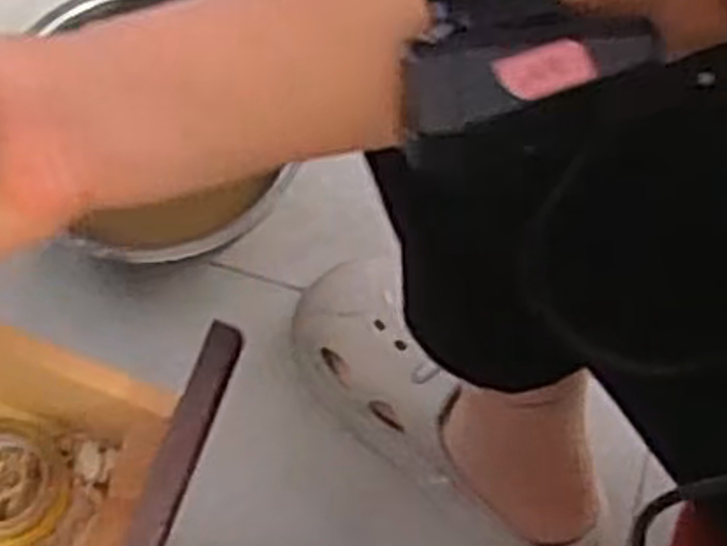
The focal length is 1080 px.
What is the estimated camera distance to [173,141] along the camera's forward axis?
13.17 inches

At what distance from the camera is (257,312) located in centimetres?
75.2

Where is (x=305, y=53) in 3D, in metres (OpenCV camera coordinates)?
(-0.018, -0.065, 0.330)

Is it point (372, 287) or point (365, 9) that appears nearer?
point (365, 9)

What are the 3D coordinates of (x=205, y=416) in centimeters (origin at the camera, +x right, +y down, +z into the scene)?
(-6.0, 5.4, 40.3)

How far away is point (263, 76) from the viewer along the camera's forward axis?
33.1 cm

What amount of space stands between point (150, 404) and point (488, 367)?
186mm

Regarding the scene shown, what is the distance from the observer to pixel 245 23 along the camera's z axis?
33.1 centimetres

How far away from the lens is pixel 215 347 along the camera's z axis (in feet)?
1.350

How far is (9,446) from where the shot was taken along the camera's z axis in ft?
1.645

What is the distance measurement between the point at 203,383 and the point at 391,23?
155 mm

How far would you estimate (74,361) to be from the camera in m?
0.449

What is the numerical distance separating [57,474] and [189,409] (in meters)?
0.138

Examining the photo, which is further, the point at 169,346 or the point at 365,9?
the point at 169,346

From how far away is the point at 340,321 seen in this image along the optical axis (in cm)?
70.0

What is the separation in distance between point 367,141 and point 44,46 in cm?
10.7

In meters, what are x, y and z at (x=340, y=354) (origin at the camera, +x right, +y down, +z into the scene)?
(-0.015, 0.053, 0.699)

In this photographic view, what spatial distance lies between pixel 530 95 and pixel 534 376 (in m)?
0.277

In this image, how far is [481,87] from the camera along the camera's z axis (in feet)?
0.972
